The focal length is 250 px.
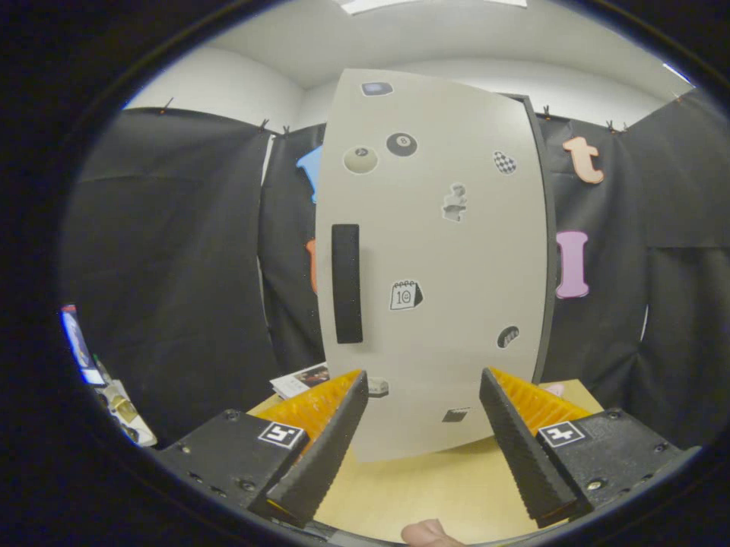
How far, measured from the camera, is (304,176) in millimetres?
1066

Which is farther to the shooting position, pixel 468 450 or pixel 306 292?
pixel 306 292

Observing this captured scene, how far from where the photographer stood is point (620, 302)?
2.052 feet

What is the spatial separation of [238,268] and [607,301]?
1.612m

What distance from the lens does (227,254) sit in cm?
97.2

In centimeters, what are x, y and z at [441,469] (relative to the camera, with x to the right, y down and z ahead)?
(14.5, 53.4, 39.0)

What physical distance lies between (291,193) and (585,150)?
1.365m

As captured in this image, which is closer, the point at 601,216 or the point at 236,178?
the point at 601,216

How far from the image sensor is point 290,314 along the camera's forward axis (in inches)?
42.47

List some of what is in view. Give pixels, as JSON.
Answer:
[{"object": "table", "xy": [411, 487]}, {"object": "shoe cabinet door", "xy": [433, 258]}]

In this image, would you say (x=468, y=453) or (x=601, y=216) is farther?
(x=601, y=216)

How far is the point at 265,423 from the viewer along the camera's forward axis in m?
0.077

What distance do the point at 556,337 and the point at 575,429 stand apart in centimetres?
103.7

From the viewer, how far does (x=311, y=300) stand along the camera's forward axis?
1.039 metres

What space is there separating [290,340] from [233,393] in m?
0.429

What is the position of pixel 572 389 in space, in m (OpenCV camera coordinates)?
(0.718, 0.487, 0.565)

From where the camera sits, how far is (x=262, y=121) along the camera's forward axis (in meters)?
0.991

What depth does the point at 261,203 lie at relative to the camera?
43.38 inches
